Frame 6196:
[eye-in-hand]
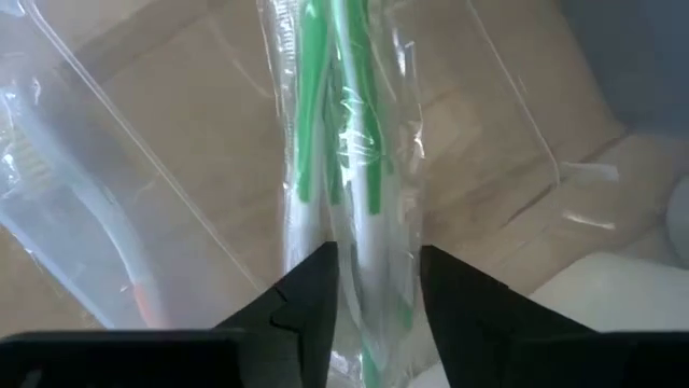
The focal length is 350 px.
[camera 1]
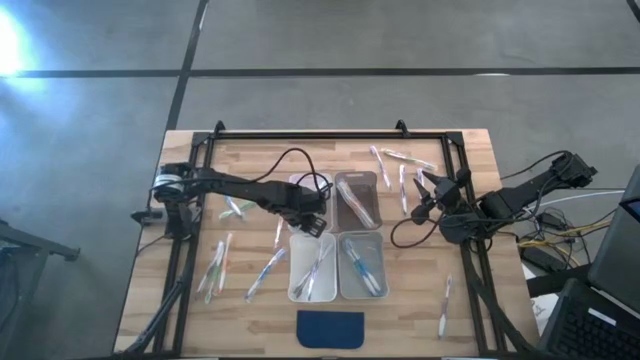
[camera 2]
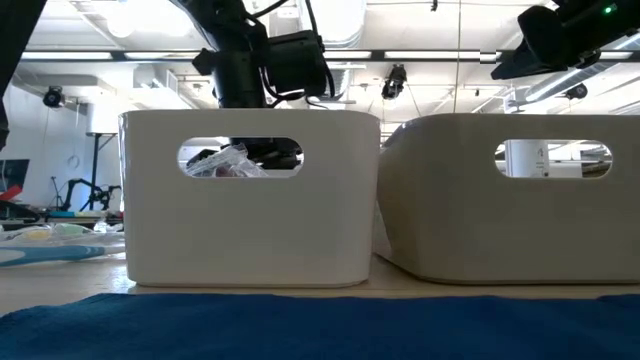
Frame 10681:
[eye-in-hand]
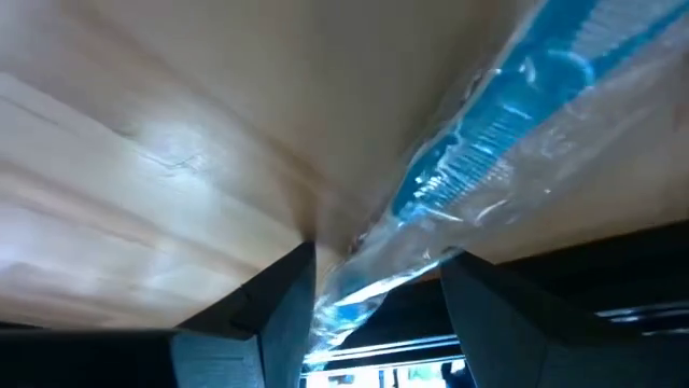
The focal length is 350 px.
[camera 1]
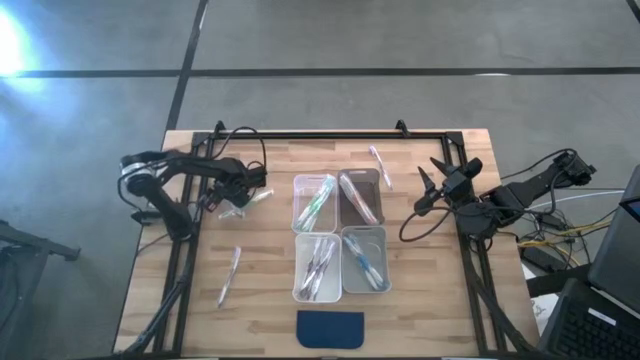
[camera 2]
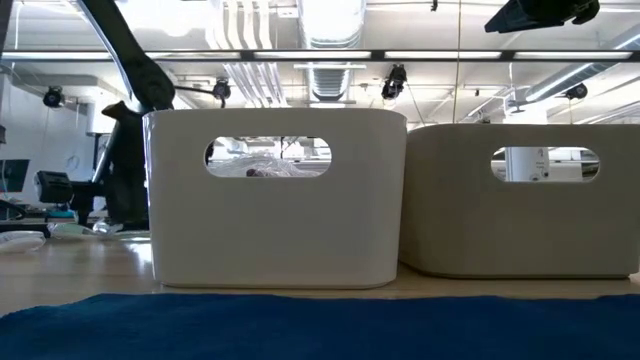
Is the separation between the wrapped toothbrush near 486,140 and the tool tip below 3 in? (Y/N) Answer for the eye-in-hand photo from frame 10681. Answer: Y.
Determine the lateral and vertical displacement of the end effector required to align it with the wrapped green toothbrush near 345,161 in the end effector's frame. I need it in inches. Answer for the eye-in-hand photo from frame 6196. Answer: 0.4 to the left, then 1.1 up
